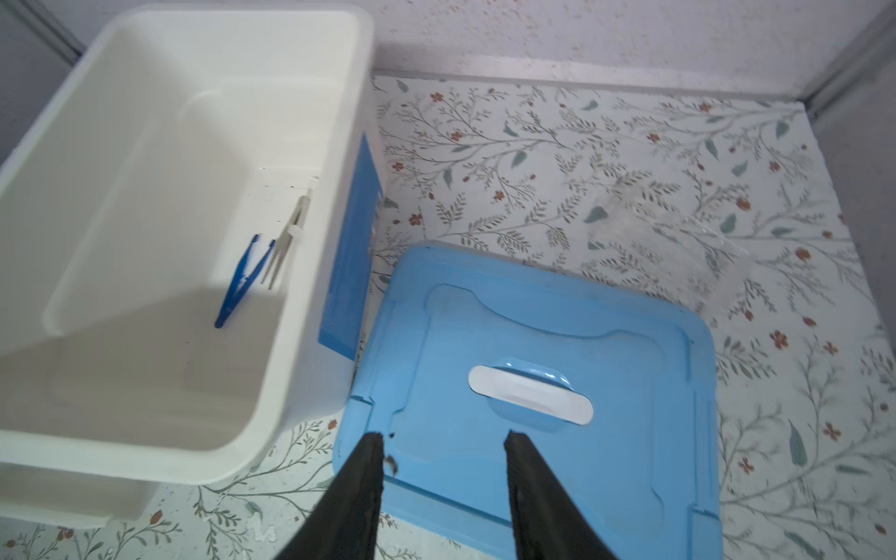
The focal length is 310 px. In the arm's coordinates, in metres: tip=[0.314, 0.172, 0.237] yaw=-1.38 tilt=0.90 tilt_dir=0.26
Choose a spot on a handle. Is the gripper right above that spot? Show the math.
Handle: at (511, 388)
Spot straight below the gripper: (461, 434)
Gap right in the image ≈ 0.049 m
Gap up in the image ≈ 0.036 m
Image right, in the arm's axes = (cos(yaw), sin(yaw)) = (cos(-1.38), sin(-1.38)) = (0.190, -0.982)
Image up, in the arm's axes = (-sin(yaw), cos(yaw)) = (0.982, 0.190)
Move = gap right × image right + gap up × image up = 0.049 × (0.190, -0.982) + 0.036 × (0.982, 0.190) = (0.045, -0.041) m
Target = tip + move = (0.314, 0.172) + (0.045, -0.041) = (0.359, 0.131) m
Length of the move = √(0.045² + (-0.041)²) = 0.061 m
Lined up (within 0.02 m)? 0.061 ≥ 0.02, so no
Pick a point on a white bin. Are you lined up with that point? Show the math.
White bin: at (210, 106)
Spot straight below the gripper: (461, 434)
Gap right in the image ≈ -0.270 m
Gap up in the image ≈ 0.314 m
Image right, in the arm's axes = (cos(yaw), sin(yaw)) = (cos(-1.38), sin(-1.38)) = (0.190, -0.982)
Image up, in the arm's axes = (-sin(yaw), cos(yaw)) = (0.982, 0.190)
Move = gap right × image right + gap up × image up = -0.270 × (0.190, -0.982) + 0.314 × (0.982, 0.190) = (0.257, 0.325) m
Target = tip + move = (0.314, 0.172) + (0.257, 0.325) = (0.571, 0.497) m
Length of the move = √(0.257² + 0.325²) = 0.414 m
Lined up (within 0.02 m)? 0.414 ≥ 0.02, so no
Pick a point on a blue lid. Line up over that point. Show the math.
Blue lid: at (471, 310)
Spot straight below the gripper: (461, 434)
Gap right in the image ≈ 0.014 m
Gap up in the image ≈ 0.109 m
Image right, in the arm's axes = (cos(yaw), sin(yaw)) = (cos(-1.38), sin(-1.38)) = (0.190, -0.982)
Image up, in the arm's axes = (-sin(yaw), cos(yaw)) = (0.982, 0.190)
Move = gap right × image right + gap up × image up = 0.014 × (0.190, -0.982) + 0.109 × (0.982, 0.190) = (0.110, 0.007) m
Target = tip + move = (0.314, 0.172) + (0.110, 0.007) = (0.424, 0.179) m
Length of the move = √(0.110² + 0.007²) = 0.110 m
Lined up already (within 0.02 m)? 0.110 ≥ 0.02, so no
